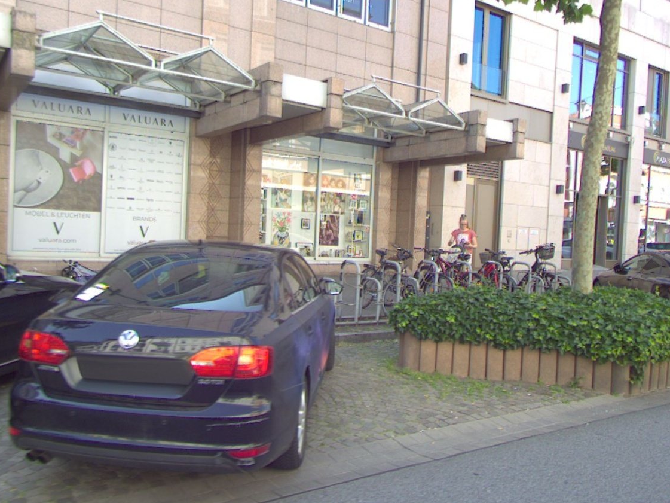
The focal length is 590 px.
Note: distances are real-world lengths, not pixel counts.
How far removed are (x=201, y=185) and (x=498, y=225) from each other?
10227mm

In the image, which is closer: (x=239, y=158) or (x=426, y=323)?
(x=426, y=323)

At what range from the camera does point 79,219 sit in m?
11.8

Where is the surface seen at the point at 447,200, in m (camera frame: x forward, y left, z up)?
(17.63, -3.31, 1.47)

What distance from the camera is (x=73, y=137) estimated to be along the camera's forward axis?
11629 millimetres

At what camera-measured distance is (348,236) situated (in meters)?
16.3

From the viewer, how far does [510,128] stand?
14228 mm

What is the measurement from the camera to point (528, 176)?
19842 mm

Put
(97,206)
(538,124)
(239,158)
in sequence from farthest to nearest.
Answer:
(538,124), (239,158), (97,206)

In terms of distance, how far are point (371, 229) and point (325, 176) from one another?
1.87 metres

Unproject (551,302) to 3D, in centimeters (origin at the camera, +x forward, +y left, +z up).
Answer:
(667, -239, -54)

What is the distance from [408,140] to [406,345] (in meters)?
9.11

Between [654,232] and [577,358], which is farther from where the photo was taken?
[654,232]

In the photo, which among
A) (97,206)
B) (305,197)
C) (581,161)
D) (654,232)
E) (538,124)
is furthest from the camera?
(654,232)

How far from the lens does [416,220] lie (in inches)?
667

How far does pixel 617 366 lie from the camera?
21.2ft

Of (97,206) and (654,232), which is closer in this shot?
(97,206)

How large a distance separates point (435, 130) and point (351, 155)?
2.43 m

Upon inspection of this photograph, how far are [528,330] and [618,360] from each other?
3.34 feet

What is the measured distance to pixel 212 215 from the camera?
14.0 m

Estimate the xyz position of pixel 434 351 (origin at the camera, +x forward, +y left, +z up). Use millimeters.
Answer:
(6755, -1115, -1091)

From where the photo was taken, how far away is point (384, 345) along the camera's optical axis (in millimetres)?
7961

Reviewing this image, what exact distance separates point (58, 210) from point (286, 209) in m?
5.68
